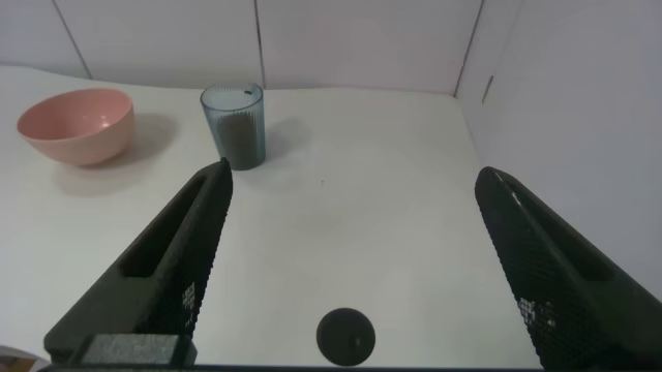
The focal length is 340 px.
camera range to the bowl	0.538 meters
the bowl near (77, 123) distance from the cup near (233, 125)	0.296 meters
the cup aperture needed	0.075 meters
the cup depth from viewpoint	0.446 meters
